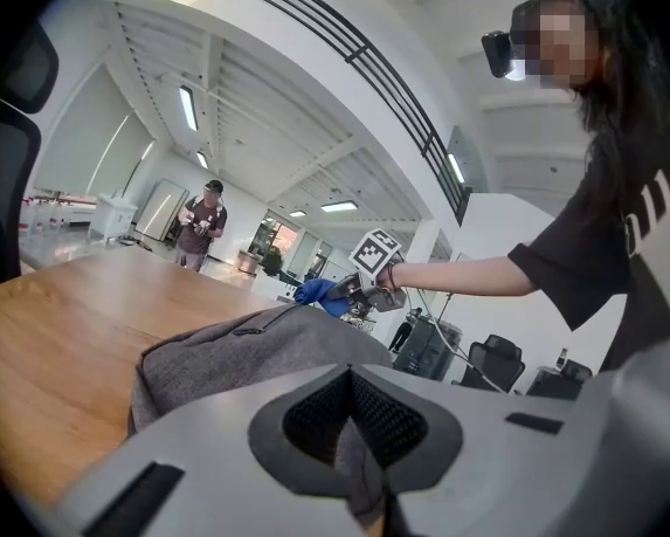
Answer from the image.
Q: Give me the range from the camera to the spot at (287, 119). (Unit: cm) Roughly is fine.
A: About 198 cm
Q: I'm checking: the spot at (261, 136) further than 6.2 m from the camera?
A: No
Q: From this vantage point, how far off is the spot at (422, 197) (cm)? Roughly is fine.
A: About 210 cm
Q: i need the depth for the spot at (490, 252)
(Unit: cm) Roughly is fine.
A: About 230 cm
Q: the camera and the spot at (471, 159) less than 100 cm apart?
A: No
